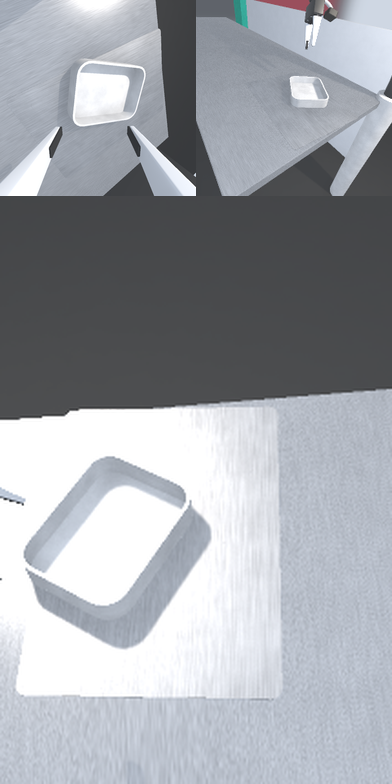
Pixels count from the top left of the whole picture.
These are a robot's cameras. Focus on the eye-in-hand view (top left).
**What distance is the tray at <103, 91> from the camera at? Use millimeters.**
Depth: 284 mm.

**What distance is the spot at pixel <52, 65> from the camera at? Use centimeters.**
Approximately 21.8 cm.

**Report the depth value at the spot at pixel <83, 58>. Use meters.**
0.241 m.

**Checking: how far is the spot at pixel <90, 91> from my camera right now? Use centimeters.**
Estimated at 26.7 cm.

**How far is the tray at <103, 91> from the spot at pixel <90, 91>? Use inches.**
I get 1.3 in.

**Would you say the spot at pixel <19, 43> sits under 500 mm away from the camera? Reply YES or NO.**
YES

